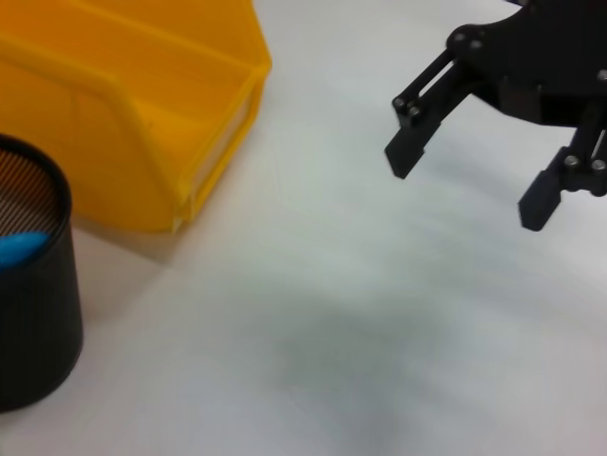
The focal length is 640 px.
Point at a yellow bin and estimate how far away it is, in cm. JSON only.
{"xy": [149, 152], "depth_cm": 30.8}
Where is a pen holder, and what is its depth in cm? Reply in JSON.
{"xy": [9, 334], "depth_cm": 26.0}
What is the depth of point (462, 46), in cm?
26.6
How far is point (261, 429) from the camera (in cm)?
31.7
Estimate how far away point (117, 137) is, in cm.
31.1
